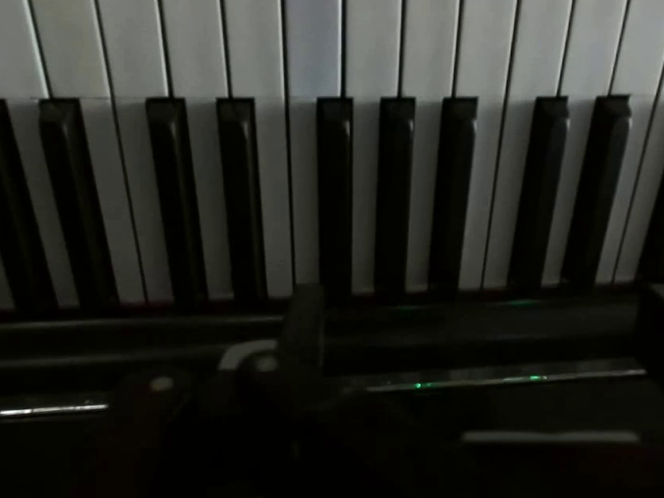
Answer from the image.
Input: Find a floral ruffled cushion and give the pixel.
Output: There isn't a floral ruffled cushion in this view.
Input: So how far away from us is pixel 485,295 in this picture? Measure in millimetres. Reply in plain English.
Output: Depth: 291mm.
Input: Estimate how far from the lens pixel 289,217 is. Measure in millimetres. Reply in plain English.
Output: Depth: 270mm.
